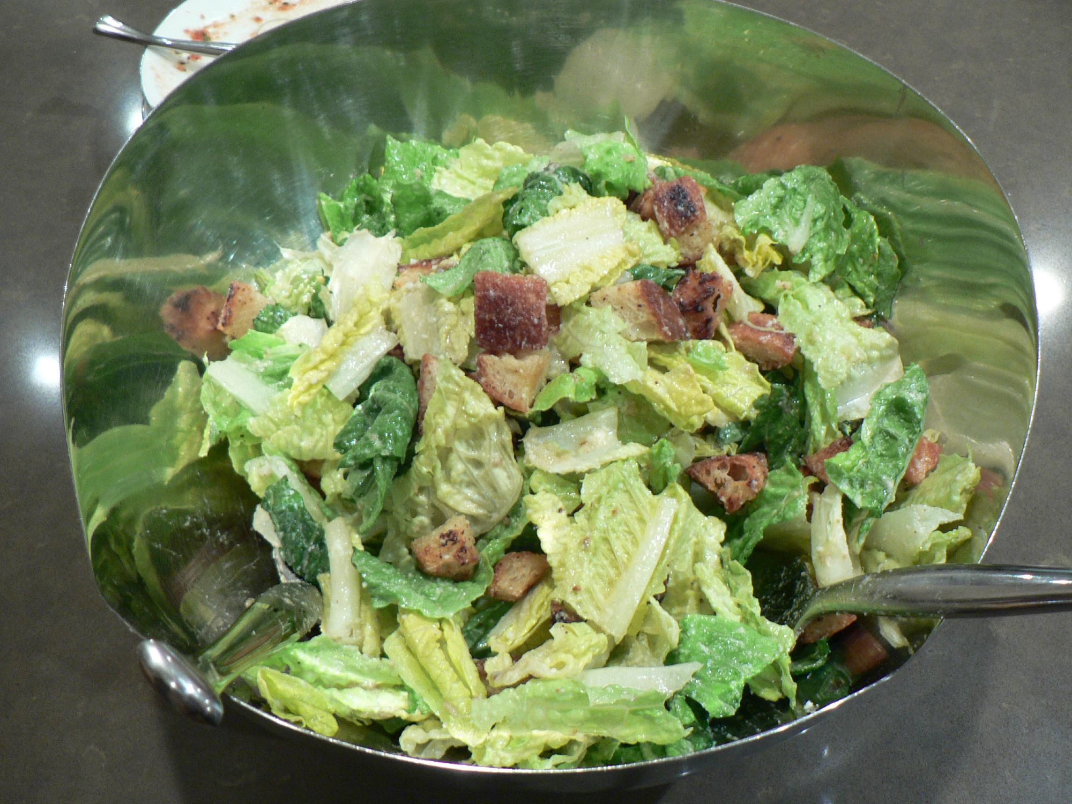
| the chopped green lettuce at (456, 461) range from camera (cm) | 38.4 |
| depth to the dark green lettuce piece at (376, 437) (cm) | 38.6 |
| estimated depth of the browned crouton at (643, 310) (cm) | 40.3 |
| sensor-to-point (32, 671) distance (cm) | 44.1 |
| viewer distance to point (33, 500) (cm) | 48.4 |
| camera-to-point (791, 441) distance (cm) | 42.7 |
| point (147, 327) camera range (cm) | 43.3 |
